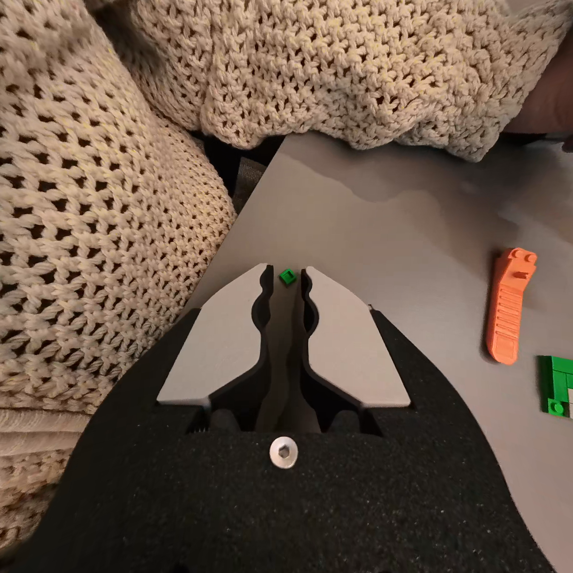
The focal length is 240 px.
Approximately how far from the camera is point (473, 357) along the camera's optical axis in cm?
14.3

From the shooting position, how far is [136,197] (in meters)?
0.113

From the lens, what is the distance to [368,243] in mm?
158

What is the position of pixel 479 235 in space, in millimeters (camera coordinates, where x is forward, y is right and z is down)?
(164, 131, -35)

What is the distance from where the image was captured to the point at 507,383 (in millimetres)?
140

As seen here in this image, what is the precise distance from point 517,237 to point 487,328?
0.071m

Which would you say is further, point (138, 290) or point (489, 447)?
point (138, 290)

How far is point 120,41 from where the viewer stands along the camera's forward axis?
170mm

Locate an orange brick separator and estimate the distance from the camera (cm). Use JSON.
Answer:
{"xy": [508, 307], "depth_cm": 14.5}

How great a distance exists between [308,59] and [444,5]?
7.1 cm

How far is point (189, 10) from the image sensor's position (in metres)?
0.130

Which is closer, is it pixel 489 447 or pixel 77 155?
pixel 489 447

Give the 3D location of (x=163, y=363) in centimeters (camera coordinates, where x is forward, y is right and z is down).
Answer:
(7.2, -3.7, 2.3)

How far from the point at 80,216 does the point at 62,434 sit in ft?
0.303

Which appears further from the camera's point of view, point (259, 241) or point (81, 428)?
point (259, 241)

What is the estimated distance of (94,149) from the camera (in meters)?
0.095

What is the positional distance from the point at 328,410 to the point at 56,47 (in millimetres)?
159

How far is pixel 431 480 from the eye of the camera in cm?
4.6
